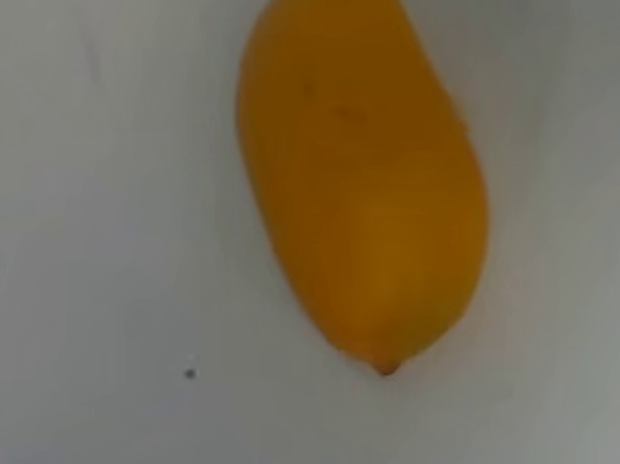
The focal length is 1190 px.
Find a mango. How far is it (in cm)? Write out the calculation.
Pixel: (358, 153)
Opposite edges: (261, 213), (459, 114)
Apparent size = sqrt((459 - 261)**2 + (213 - 114)**2) = 221 px
True size ~ 6.4 cm
Depth = focal length * true size / apparent size = 1190 * 6.4 / 221 = 34.5 cm
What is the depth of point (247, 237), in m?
0.375
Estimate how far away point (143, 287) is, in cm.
37.8
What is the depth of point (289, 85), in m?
0.333
